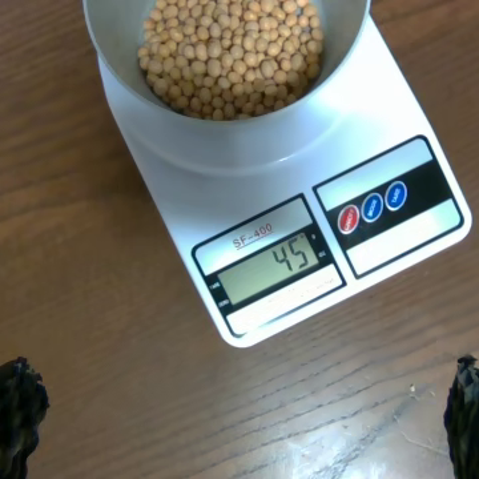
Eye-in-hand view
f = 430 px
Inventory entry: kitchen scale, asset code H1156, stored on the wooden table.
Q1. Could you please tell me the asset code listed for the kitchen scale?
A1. The asset code listed for the kitchen scale is H1156.

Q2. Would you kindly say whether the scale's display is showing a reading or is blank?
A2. Showing a reading.

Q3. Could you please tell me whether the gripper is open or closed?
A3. It is open.

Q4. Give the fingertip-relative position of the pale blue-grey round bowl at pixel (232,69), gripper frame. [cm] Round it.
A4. 1 cm to the left, 5 cm up and 15 cm forward from the fingertips.

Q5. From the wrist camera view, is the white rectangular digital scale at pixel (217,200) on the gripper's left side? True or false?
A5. True

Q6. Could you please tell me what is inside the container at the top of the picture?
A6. It holds many small, round, beige beans that look like soybeans.

